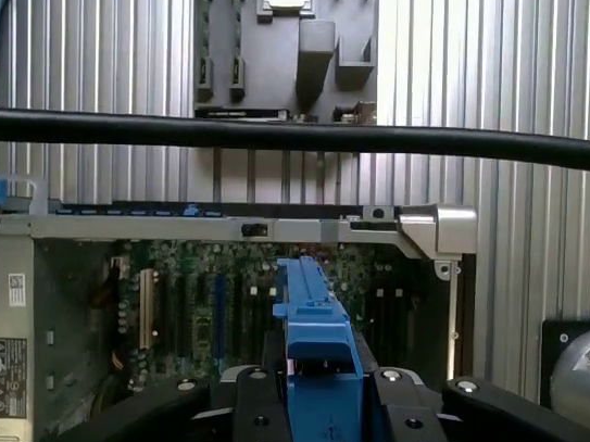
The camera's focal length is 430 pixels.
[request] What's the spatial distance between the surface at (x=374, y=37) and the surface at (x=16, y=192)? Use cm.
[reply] About 39.7 cm
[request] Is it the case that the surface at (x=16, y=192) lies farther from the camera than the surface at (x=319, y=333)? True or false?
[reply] True
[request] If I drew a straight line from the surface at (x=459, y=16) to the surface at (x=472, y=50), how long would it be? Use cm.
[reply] About 4.1 cm
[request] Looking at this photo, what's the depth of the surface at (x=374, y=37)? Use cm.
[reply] About 48.7 cm
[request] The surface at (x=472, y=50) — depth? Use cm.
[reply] About 49.6 cm
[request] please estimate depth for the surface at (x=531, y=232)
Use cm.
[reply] About 50.0 cm
